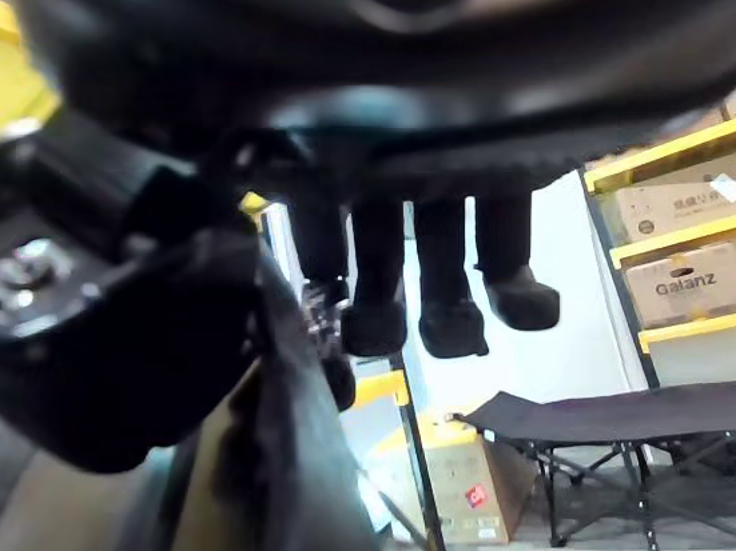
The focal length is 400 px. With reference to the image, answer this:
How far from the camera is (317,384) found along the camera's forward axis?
0.205ft

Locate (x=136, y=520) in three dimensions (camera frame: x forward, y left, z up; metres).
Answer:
(0.055, 0.032, -0.034)

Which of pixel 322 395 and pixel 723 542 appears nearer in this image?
pixel 322 395

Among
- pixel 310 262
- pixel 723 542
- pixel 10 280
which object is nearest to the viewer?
pixel 10 280

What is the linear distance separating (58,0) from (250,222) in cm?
3.4

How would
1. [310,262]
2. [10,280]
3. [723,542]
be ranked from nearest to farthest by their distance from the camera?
1. [10,280]
2. [310,262]
3. [723,542]

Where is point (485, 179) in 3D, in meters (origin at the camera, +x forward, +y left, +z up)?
(0.067, -0.020, 0.016)

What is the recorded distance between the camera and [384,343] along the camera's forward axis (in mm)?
115

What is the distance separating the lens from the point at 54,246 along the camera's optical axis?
4.6cm

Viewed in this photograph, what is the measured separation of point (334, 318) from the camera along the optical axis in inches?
4.45

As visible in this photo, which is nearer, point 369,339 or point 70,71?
point 70,71

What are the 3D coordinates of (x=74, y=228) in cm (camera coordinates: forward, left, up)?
(4.8, 3.4, 0.5)

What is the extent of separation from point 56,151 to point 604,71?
0.064 meters

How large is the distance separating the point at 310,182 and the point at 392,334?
6.1 cm

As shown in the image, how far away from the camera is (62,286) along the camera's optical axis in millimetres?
45

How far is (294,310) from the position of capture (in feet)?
0.225

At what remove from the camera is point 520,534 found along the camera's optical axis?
1.514m

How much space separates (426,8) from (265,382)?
0.053m

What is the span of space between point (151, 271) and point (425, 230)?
75mm

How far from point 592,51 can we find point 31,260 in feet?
0.218

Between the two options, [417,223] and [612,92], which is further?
[417,223]

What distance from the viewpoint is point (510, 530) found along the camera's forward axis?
1.560 meters

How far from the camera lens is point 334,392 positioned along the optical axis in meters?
0.108
